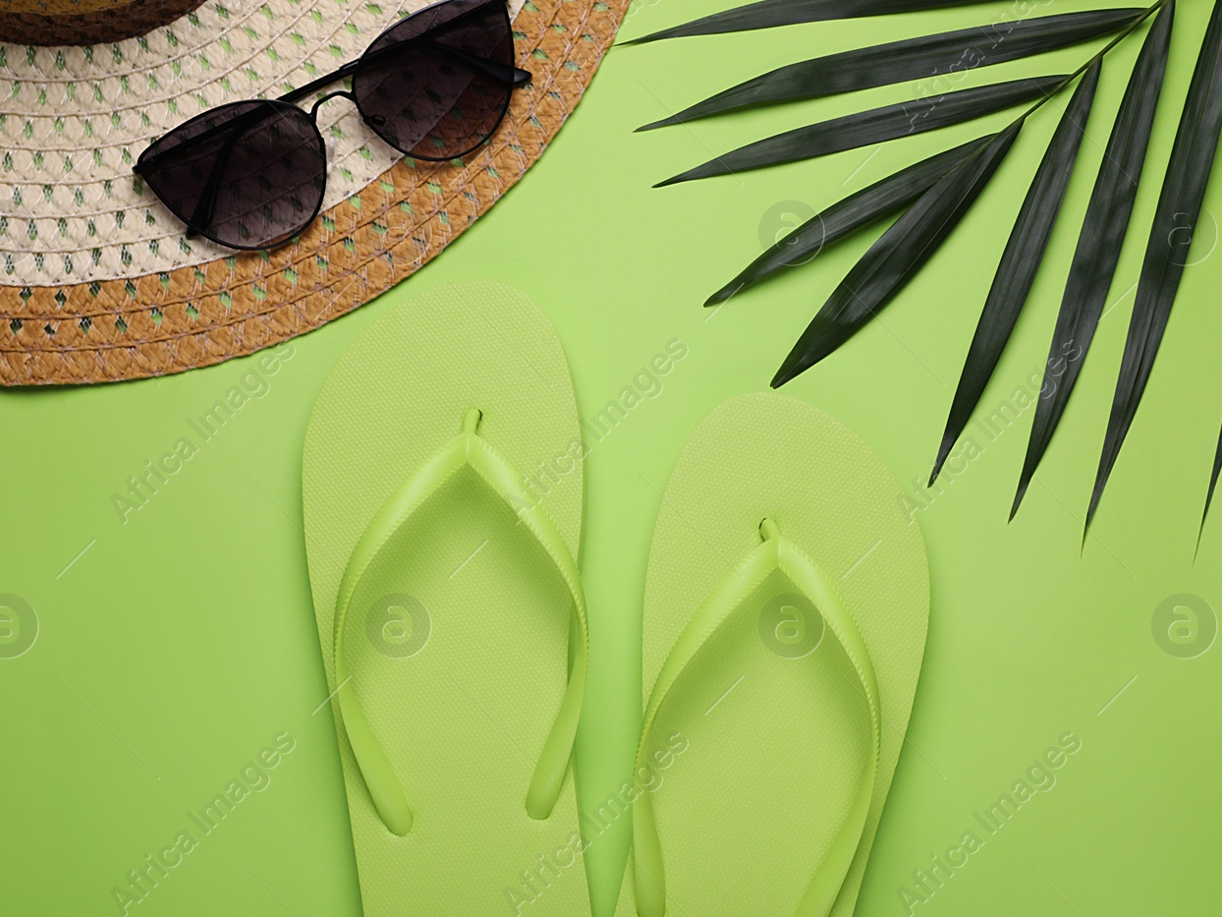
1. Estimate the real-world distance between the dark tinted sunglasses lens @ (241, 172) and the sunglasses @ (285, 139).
2.0 centimetres
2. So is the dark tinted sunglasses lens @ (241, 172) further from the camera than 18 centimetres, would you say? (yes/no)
yes
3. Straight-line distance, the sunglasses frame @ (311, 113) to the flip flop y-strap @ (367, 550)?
Roughly 15.4 centimetres in a straight line.
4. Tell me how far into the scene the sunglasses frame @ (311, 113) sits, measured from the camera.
35.1 centimetres.
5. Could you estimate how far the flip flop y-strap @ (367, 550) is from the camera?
It's roughly 33.7 centimetres from the lens.
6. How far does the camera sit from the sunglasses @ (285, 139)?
It's 35.3 centimetres away.
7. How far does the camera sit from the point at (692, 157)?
37.6 centimetres.
